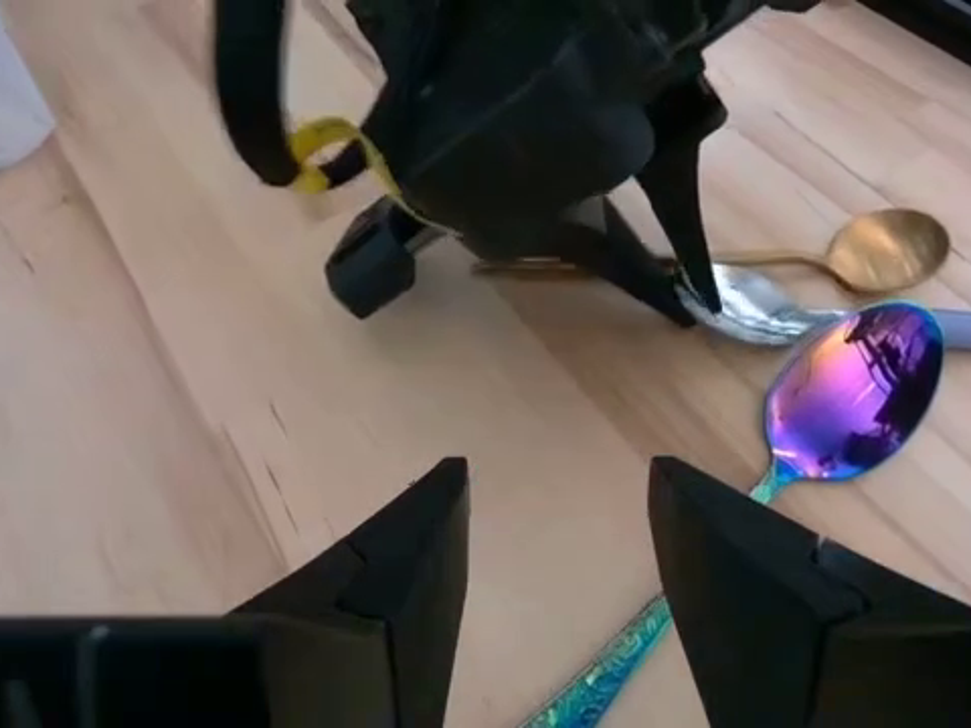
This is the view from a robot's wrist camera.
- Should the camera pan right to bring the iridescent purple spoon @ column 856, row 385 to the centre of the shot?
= yes
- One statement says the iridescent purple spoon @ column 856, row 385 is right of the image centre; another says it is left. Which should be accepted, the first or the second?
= the first
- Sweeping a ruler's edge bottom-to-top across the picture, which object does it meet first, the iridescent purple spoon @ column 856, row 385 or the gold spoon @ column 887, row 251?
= the iridescent purple spoon
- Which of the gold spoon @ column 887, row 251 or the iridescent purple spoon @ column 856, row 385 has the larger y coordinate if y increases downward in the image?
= the iridescent purple spoon
